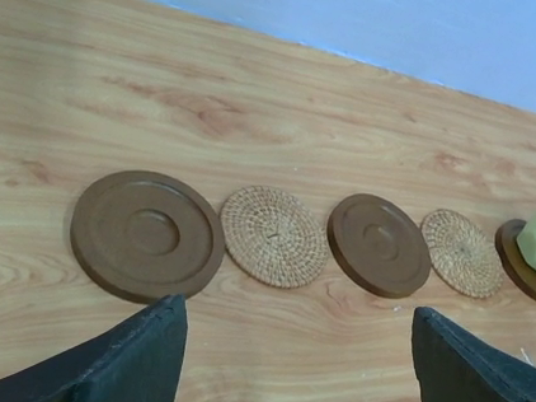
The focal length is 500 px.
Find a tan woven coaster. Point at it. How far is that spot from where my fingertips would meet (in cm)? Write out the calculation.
Where the fingertips would meet: at (297, 313), depth ≈ 14.9 cm
Tan woven coaster: at (273, 234), depth ≈ 41.8 cm
Forward = object depth - fingertip depth = 41.8 - 14.9 = 26.9 cm
Right of the fingertips ≈ -2.1 cm
Down from the fingertips ≈ -3.2 cm
Distance = √(forward² + right² + down²) = √(26.9² + (-2.1)² + (-3.2)²) = 27.2 cm
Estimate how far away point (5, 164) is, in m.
0.346
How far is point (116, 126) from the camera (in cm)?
40.8
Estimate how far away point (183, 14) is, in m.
0.527
